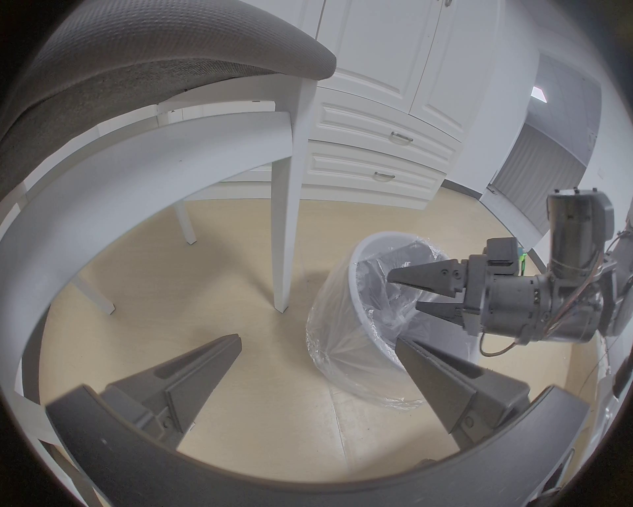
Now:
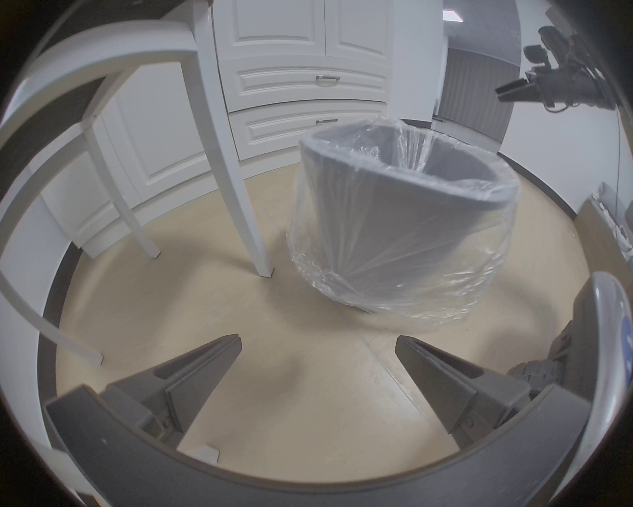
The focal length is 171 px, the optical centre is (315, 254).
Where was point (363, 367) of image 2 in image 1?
[321, 409]
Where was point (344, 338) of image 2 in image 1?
[317, 384]
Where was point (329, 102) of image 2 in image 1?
[394, 159]
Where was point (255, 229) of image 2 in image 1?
[286, 285]
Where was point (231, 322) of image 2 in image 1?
[240, 337]
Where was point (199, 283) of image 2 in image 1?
[223, 289]
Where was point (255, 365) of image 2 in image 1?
[246, 376]
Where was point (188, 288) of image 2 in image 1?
[212, 289]
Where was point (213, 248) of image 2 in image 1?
[244, 262]
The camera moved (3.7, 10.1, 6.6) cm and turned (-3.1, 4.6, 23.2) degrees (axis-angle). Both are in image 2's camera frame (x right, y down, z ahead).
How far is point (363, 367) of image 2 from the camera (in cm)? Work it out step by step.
Match in image 1: (321, 409)
Lens distortion: too large to triangulate
Depth by eye ≈ 21.9 cm
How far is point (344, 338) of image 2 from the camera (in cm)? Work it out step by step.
Match in image 1: (317, 384)
Lens distortion: too large to triangulate
Depth by eye ≈ 25.1 cm
